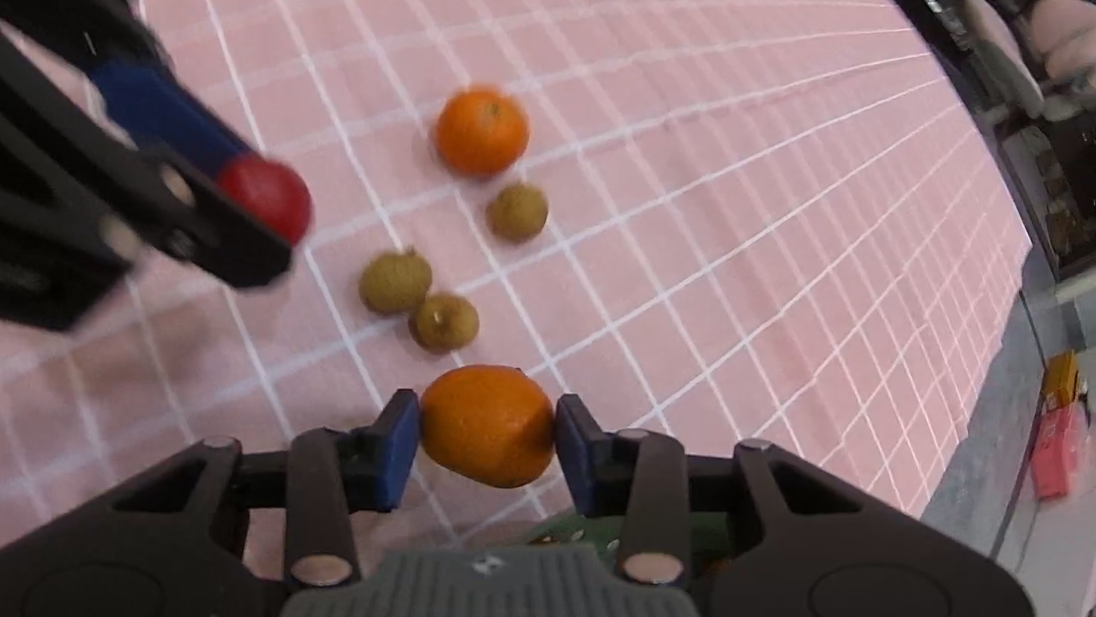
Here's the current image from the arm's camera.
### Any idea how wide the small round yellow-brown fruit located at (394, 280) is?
Looks like 0.030 m.

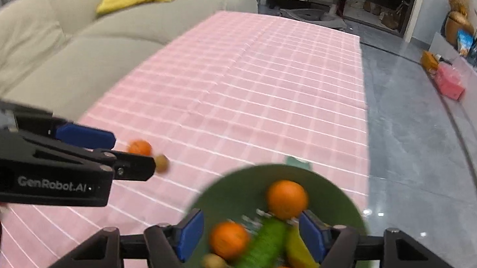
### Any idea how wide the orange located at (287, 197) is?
Looks like 0.047 m.

